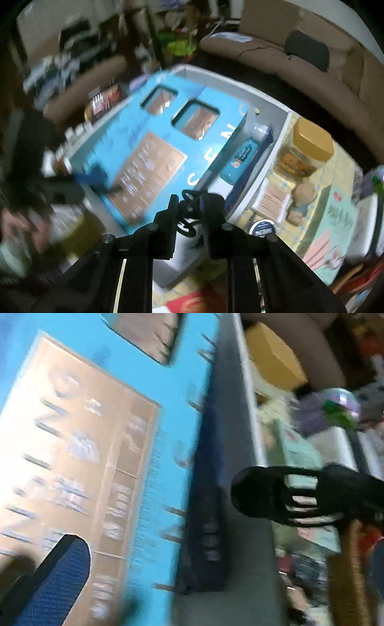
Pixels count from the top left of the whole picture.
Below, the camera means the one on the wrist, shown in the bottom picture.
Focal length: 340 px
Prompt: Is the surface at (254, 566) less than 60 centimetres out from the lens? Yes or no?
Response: Yes.

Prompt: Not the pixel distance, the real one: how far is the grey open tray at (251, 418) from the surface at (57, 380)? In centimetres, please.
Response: Roughly 18.4 centimetres.

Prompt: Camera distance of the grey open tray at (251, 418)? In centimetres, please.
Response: Roughly 29.9 centimetres.

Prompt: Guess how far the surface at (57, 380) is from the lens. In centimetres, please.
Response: Roughly 16.4 centimetres.

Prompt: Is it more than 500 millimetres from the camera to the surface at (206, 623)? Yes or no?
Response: No.

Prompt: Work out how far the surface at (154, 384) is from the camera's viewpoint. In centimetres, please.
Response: Roughly 21.4 centimetres.

